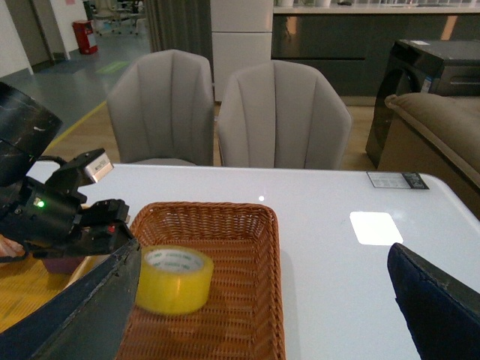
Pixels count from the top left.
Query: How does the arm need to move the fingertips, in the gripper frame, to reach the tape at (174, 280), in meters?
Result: 0.083 metres to the left, 0.194 metres down, 0.161 metres forward
